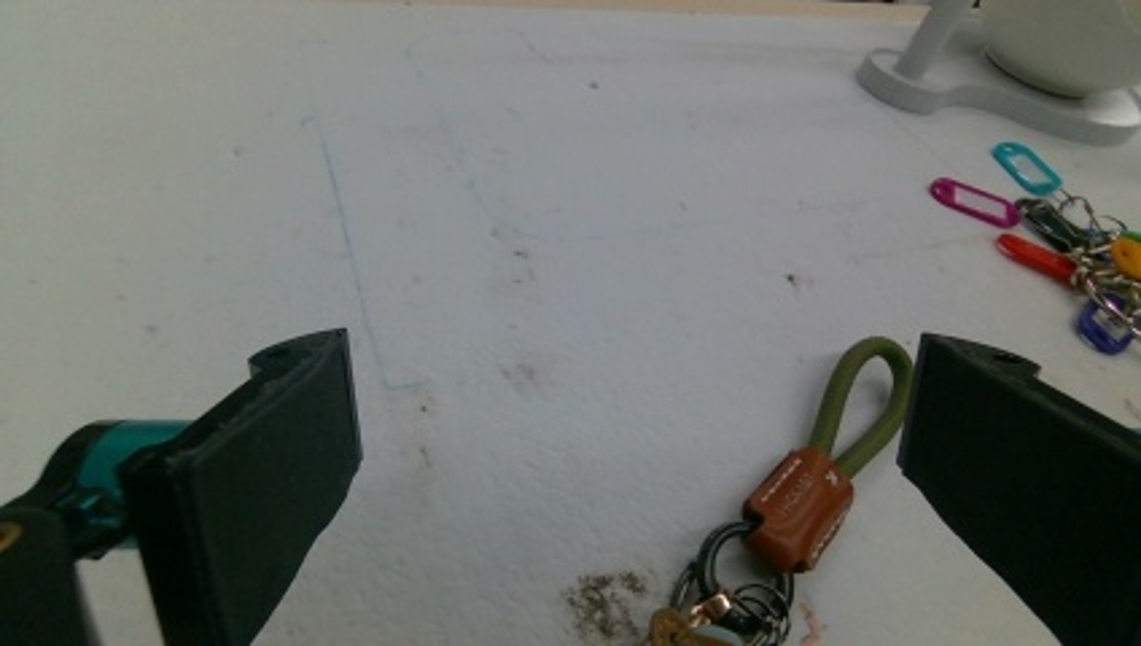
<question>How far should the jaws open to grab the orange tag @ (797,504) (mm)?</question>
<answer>Around 24 millimetres across.</answer>
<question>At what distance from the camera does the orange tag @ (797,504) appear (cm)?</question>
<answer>16.4 centimetres from the camera.</answer>
